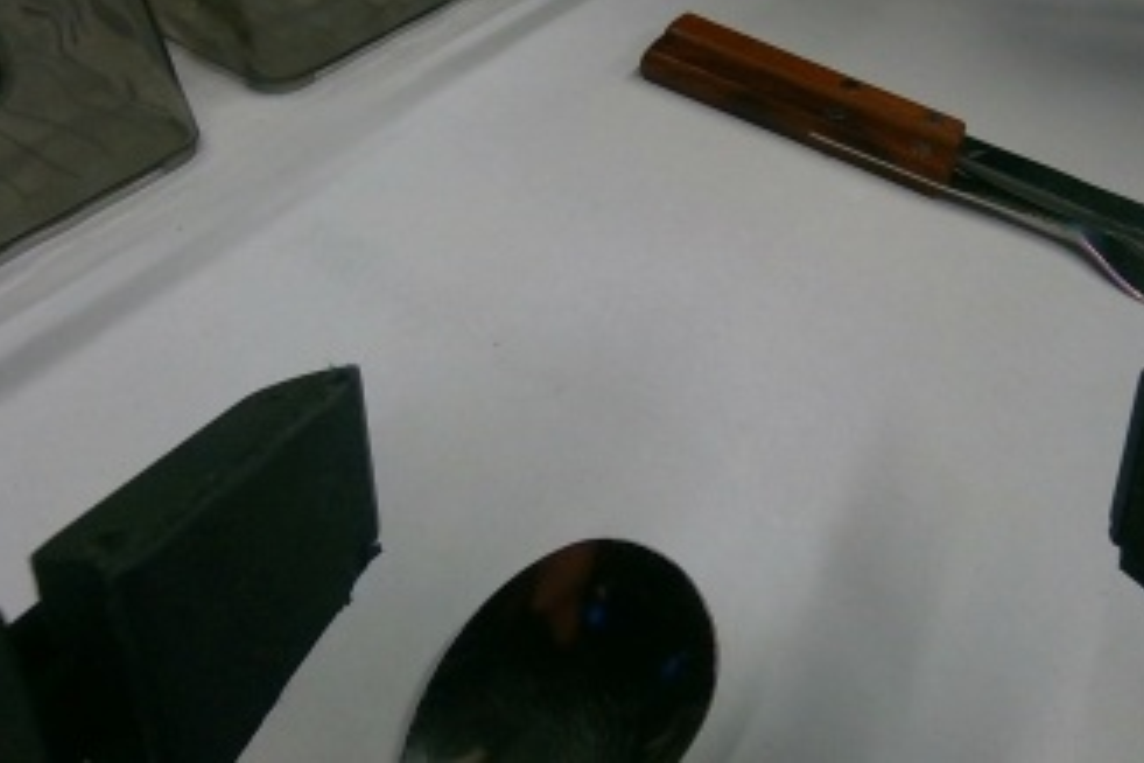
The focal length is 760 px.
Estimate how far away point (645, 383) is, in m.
0.163
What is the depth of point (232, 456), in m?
0.067
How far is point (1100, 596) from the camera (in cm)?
14.4
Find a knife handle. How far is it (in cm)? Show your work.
Position in the image: (893, 138)
Endpoints: (657, 42), (952, 160)
Span in pixels = √((952 - 657)² + (160 - 42)²) = 318 px
True span ≈ 9.6 cm
Depth = focal length × true span / span in pixels = 760 × 9.6 / 318 = 22.9 cm
